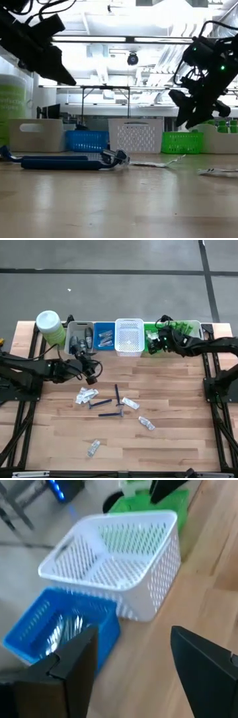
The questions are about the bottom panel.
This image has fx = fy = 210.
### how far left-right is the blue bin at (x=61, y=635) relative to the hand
97 mm left.

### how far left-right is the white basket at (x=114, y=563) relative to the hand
12 mm left.

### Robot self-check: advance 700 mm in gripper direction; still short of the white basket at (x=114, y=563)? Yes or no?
No.

